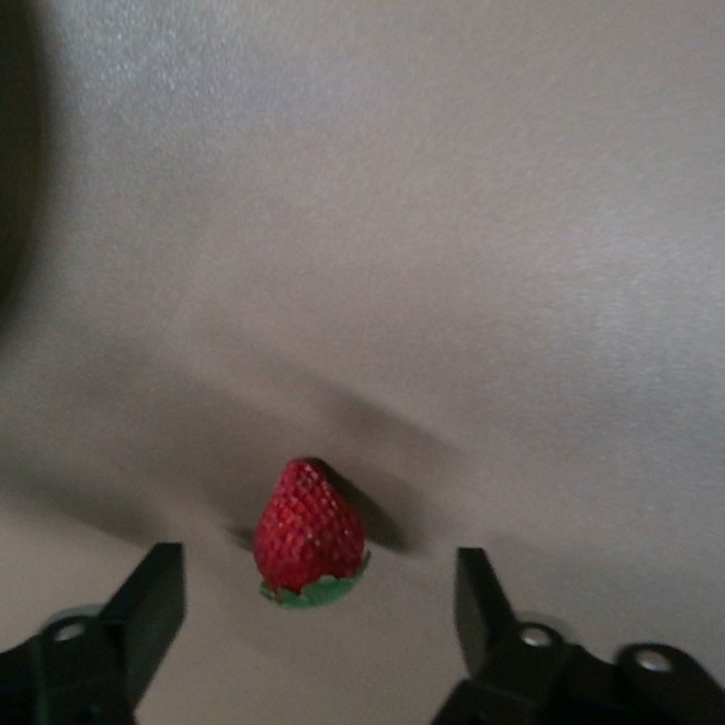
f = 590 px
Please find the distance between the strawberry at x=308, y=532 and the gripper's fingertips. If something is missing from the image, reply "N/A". About 1.0 in
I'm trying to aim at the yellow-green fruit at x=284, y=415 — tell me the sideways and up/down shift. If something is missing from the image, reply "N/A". N/A
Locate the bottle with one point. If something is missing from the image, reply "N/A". N/A
